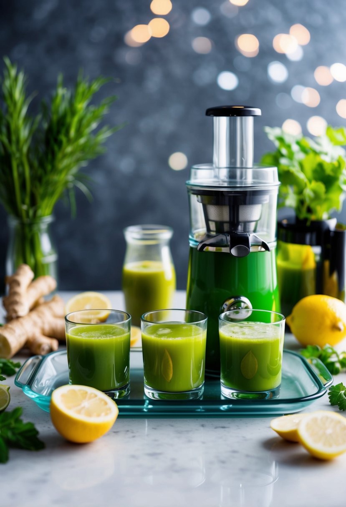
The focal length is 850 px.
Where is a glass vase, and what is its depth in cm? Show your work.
Position in the image: (31, 246)
Edge pixels: (15, 217), (42, 274)
Span in the image = sqrt((42 - 15)^2 + (274 - 217)^2) = 63 px
Physical span: about 9.5 cm
Distance = focal length * physical span / span in the image = 850 * 9.5 / 63 = 128.2 cm
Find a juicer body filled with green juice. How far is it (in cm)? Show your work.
Position in the image: (231, 227)
Edge pixels: (216, 375), (237, 107)
Span in the image = sqrt((237 - 216)^2 + (375 - 107)^2) = 269 px
Physical span: about 29.9 cm
Distance = focal length * physical span / span in the image = 850 * 29.9 / 269 = 94.5 cm
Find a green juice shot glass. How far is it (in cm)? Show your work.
Position in the image: (99, 350)
Edge pixels: (89, 309), (112, 397)
Span in the image = sqrt((112 - 89)^2 + (397 - 309)^2) = 91 px
Physical span: about 9.2 cm
Distance = focal length * physical span / span in the image = 850 * 9.2 / 91 = 85.9 cm
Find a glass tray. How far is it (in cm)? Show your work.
Position in the image: (210, 405)
Edge pixels: (14, 382), (324, 392)
Span in the image = sqrt((324 - 14)^2 + (392 - 382)^2) = 310 px
Physical span: about 32.4 cm
Distance = focal length * physical span / span in the image = 850 * 32.4 / 310 = 88.8 cm
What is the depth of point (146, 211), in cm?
158.8
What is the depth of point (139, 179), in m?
1.573
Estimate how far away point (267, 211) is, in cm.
96.2
